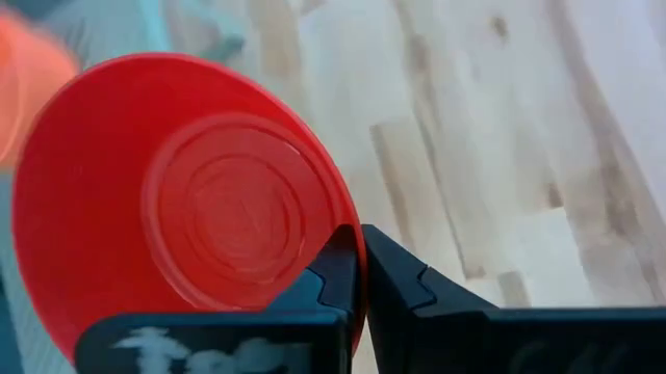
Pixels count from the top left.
Question: Depth to the spot at x=258, y=163, please. (in centimeters)
Answer: approx. 13.7 cm

Question: Compare the depth of the spot at x=596, y=210 and the spot at x=279, y=177. Which is farther?
Answer: the spot at x=596, y=210

Question: Taking the spot at x=379, y=259 as the closer one, how much farther is the spot at x=208, y=163 in centimeters?
Answer: approx. 6.0 cm

Question: From the camera, how far is the spot at x=495, y=196 in centimeters?
Answer: approx. 28.3 cm

Question: Find the distance between the spot at x=585, y=161 and the camera. (in centimeters)
Answer: approx. 26.1 cm

Question: The spot at x=596, y=210 is how far from the spot at x=279, y=177 in centimeters?
Answer: approx. 25.9 cm

